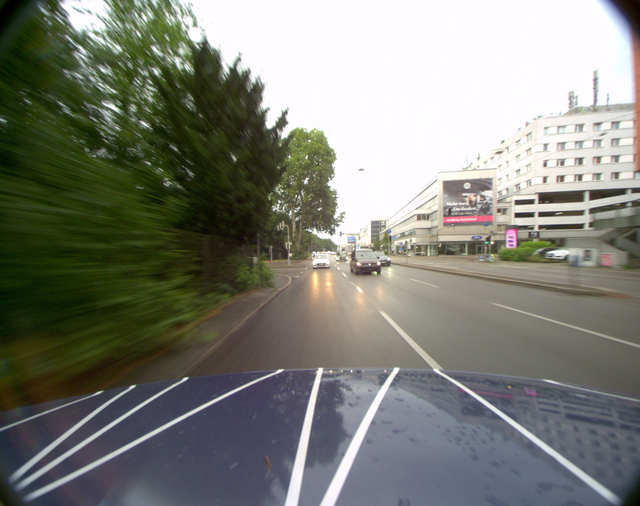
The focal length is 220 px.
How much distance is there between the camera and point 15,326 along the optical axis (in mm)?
1966

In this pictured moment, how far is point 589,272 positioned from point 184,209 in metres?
23.8

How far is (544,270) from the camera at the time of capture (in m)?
17.3

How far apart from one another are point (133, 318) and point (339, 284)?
985cm

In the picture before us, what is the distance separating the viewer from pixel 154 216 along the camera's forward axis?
457cm

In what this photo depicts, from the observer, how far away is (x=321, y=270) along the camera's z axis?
2107cm

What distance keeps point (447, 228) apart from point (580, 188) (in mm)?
25742

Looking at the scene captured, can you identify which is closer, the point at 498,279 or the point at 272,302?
the point at 272,302

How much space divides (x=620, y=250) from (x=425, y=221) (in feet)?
126

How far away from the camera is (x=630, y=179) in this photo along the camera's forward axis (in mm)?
44155

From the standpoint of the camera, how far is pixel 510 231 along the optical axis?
105 ft

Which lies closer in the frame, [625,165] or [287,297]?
[287,297]

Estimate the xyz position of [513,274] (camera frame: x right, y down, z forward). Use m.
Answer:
(12.06, 1.19, 14.11)

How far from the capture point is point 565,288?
7.85 metres

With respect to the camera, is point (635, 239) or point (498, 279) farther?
point (635, 239)

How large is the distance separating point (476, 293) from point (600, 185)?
63.9m

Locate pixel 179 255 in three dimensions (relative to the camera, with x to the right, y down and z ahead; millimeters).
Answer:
(-3529, 6, 5595)

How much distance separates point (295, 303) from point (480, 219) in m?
54.9

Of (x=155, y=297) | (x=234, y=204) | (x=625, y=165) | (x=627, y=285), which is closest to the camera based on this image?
(x=155, y=297)

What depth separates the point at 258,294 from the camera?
874 centimetres

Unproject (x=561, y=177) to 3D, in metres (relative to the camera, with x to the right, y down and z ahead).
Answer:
(49.10, -15.94, 46.02)

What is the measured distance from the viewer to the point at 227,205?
6.41m

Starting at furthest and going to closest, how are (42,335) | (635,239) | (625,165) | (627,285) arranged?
(625,165) > (635,239) > (627,285) > (42,335)
